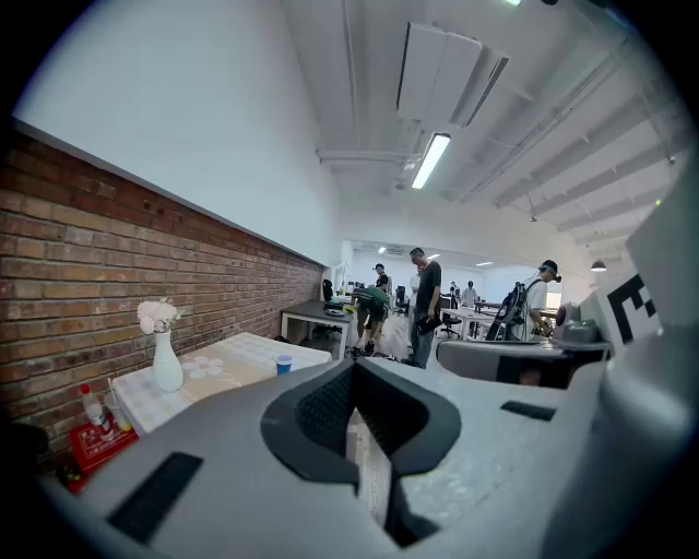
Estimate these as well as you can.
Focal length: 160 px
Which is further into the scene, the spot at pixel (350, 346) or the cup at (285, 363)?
The spot at pixel (350, 346).
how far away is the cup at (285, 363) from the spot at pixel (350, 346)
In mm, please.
Estimated: 2401 millimeters.
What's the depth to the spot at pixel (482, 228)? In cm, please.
339.4 centimeters.
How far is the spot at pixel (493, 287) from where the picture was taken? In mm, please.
About 4454 millimeters from the camera.
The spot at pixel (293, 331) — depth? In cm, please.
Somewhere near 224.1 centimeters.
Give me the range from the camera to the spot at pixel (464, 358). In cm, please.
Its depth is about 11.4 centimeters.
